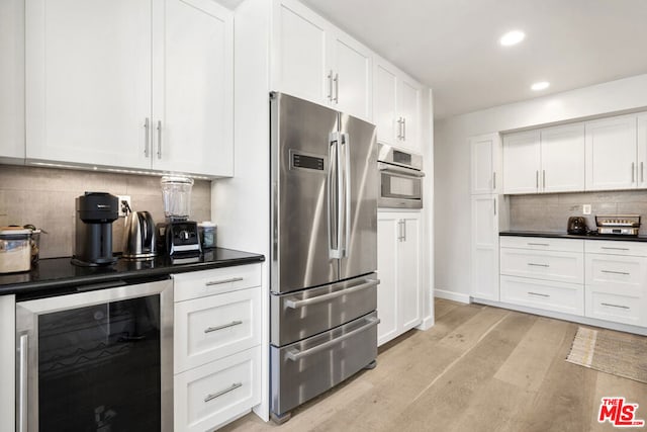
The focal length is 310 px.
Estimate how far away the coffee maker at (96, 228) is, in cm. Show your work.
Endpoints: (98, 192), (94, 266)
Physical size ≈ 35.2 cm
Size in the image = sqrt((98 - 94)^2 + (266 - 192)^2) = 74 px
Distance = focal length * physical size / size in the image = 310 * 35.2 / 74 = 147.5 cm
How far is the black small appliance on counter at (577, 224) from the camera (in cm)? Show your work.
Endpoints: (566, 226), (588, 226)
Physical size ≈ 24.9 cm
Size in the image = 588 - 566 = 22 px
Distance = focal length * physical size / size in the image = 310 * 24.9 / 22 = 350.9 cm
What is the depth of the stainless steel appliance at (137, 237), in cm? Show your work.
Endpoints: (139, 211), (139, 258)
Physical size ≈ 26.6 cm
Size in the image = 258 - 211 = 47 px
Distance = focal length * physical size / size in the image = 310 * 26.6 / 47 = 175.4 cm
